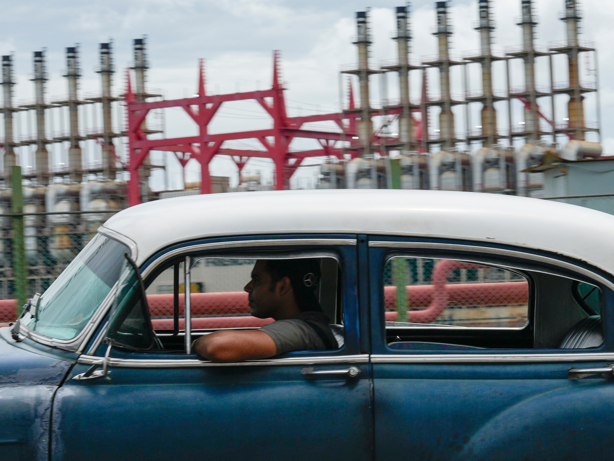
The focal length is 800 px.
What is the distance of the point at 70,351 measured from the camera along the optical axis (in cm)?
259

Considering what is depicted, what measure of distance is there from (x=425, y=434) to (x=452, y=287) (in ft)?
7.18

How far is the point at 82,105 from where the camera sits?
57498mm

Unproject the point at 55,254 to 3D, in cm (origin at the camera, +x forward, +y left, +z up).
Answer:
(800, 252, -24)

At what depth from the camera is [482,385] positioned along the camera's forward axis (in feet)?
8.21

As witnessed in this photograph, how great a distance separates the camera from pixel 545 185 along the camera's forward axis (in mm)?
14313

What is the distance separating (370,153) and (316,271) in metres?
44.0

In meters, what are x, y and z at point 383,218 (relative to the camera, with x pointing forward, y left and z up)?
(2.63, -0.25, 0.04)

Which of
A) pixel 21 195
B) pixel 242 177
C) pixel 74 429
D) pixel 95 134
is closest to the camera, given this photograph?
pixel 74 429

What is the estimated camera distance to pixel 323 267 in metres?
2.98

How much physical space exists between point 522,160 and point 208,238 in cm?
3836

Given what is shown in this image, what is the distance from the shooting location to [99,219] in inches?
339

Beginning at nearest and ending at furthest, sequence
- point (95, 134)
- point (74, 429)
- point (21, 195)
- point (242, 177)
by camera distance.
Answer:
1. point (74, 429)
2. point (21, 195)
3. point (242, 177)
4. point (95, 134)

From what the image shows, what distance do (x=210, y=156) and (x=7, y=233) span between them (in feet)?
102

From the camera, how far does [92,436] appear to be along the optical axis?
2.41 metres

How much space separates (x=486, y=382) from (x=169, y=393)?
99 cm

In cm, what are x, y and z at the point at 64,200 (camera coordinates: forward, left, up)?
(4976, 1510, 184)

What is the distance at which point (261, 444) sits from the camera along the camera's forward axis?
242 centimetres

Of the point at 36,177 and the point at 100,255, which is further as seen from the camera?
the point at 36,177

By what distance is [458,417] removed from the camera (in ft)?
8.06

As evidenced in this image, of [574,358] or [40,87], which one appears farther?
[40,87]

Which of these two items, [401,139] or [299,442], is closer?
[299,442]

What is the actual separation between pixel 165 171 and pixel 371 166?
17.7 meters
